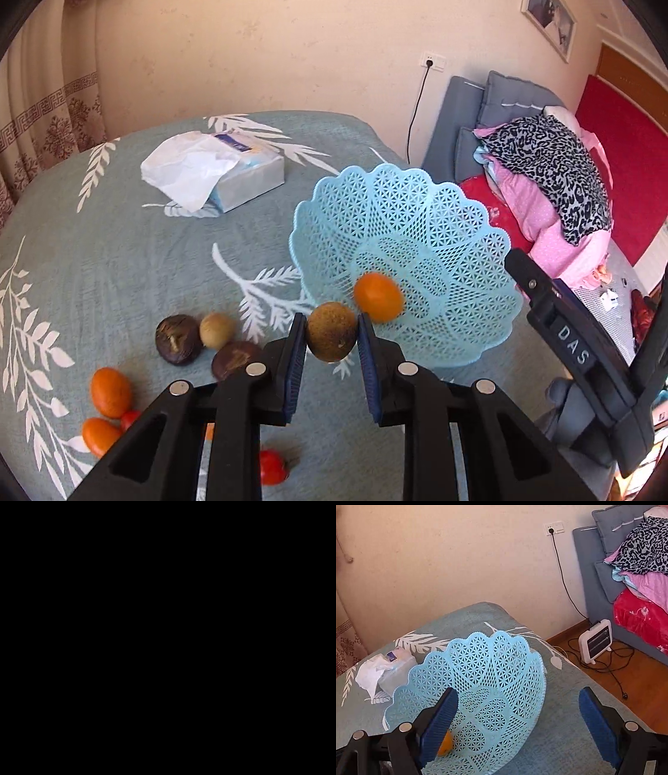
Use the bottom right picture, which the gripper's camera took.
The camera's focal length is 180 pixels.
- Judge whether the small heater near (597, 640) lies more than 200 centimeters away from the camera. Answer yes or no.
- No
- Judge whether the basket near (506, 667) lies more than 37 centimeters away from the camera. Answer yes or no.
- No
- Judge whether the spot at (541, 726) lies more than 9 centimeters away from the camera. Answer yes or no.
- Yes
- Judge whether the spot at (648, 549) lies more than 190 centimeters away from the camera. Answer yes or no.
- No
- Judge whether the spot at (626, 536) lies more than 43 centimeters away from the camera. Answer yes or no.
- Yes
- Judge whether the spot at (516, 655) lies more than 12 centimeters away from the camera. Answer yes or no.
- Yes
